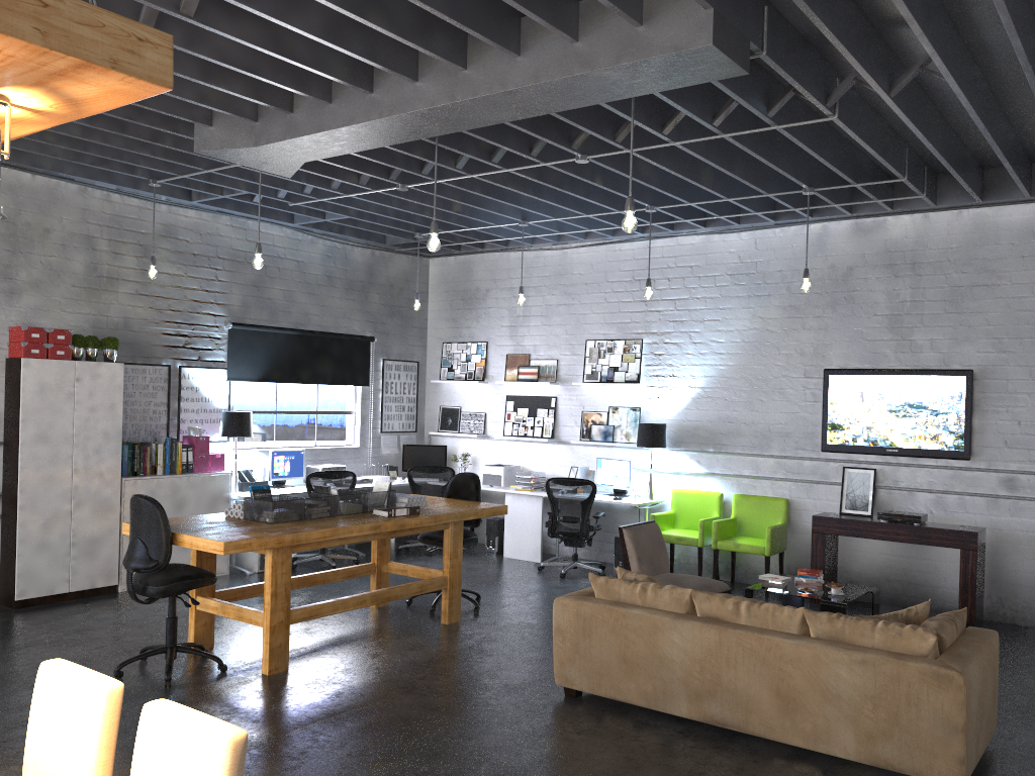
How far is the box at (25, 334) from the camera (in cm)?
744.3
